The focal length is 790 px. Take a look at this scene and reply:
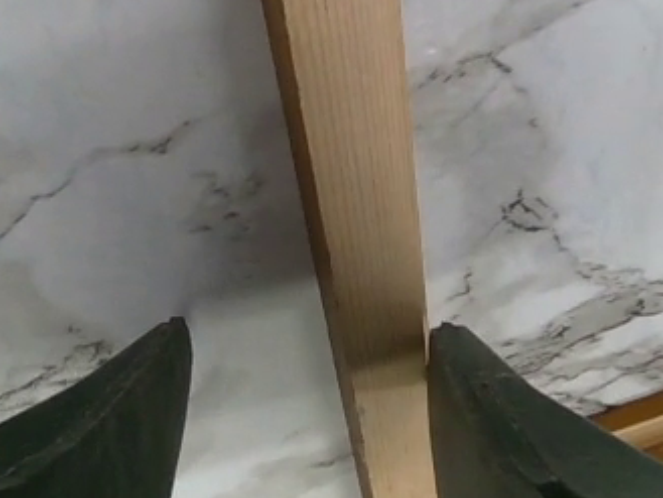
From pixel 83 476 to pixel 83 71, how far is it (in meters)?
0.062

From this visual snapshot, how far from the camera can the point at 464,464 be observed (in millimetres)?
103

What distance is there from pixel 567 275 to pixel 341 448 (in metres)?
0.068

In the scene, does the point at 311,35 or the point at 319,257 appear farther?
the point at 319,257

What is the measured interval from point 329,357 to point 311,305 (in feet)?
0.054

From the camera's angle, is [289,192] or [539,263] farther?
[539,263]

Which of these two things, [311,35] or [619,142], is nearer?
[311,35]

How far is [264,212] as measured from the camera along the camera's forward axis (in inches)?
5.63

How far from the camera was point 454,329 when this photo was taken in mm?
137

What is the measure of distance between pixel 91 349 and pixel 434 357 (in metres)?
0.066

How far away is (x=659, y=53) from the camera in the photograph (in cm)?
14.4

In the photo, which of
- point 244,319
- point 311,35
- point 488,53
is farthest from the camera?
point 244,319

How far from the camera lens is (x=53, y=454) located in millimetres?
85

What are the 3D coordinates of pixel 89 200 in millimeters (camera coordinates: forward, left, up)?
(132, 40, 8)

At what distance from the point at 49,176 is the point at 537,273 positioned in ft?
0.334

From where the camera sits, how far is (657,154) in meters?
0.159

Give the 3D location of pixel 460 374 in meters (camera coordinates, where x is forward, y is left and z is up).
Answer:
(0.113, -0.019, -0.018)

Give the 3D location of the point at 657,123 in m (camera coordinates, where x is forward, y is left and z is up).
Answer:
(0.155, -0.065, 0.025)

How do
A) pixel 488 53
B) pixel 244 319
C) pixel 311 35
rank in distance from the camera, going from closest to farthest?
1. pixel 311 35
2. pixel 488 53
3. pixel 244 319

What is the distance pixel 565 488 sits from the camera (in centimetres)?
7.2

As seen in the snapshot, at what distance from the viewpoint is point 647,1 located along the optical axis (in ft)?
0.449

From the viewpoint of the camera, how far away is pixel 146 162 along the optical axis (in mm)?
130

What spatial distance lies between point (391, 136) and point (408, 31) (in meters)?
0.024
